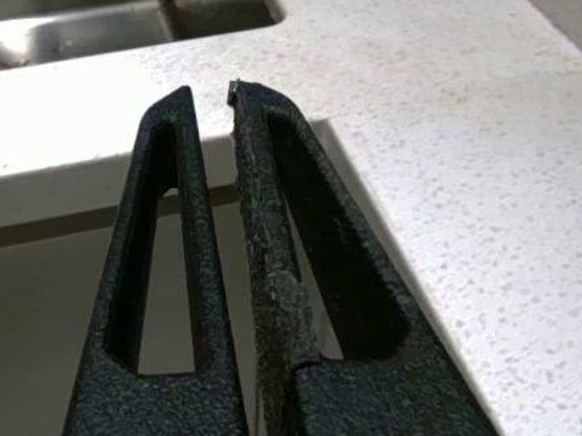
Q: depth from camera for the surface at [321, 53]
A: 21.0 in
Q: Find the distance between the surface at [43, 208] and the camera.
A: 18.5 in
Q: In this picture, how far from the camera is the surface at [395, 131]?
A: 19.1 in
